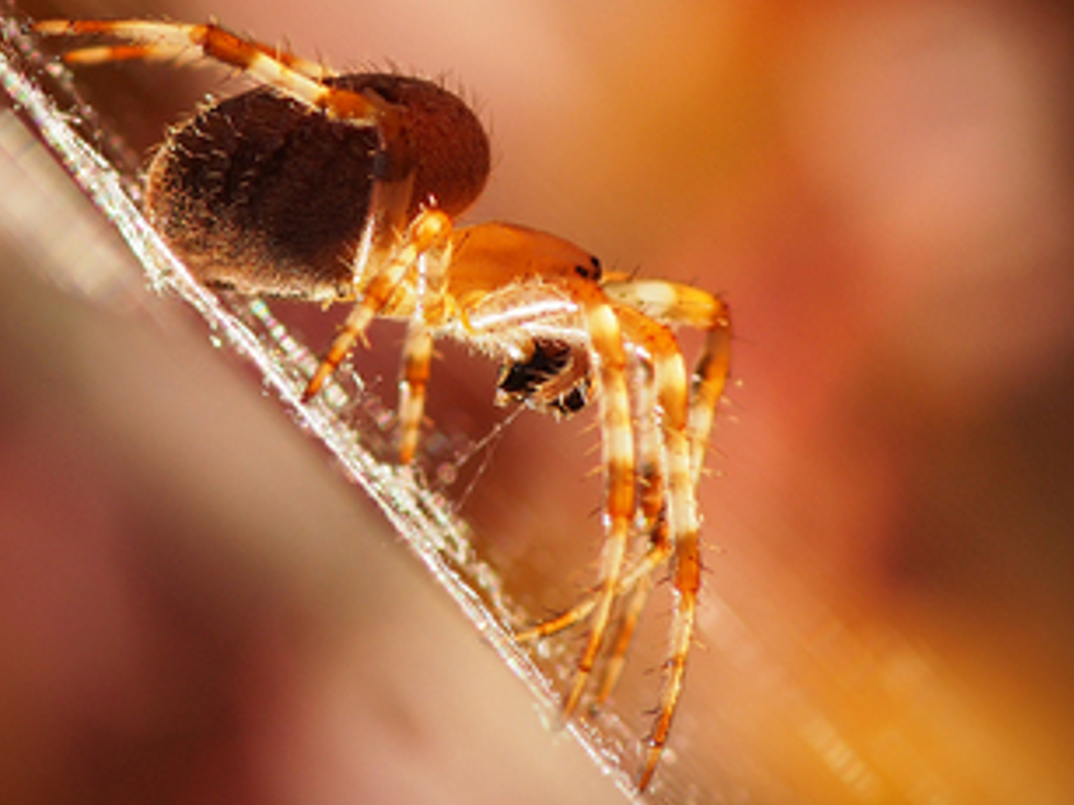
Question: What is the longest measurement of the spider?
Answer: about 1.5 cm

Question: Camera distance of the spider?
Answer: about 2.6 cm

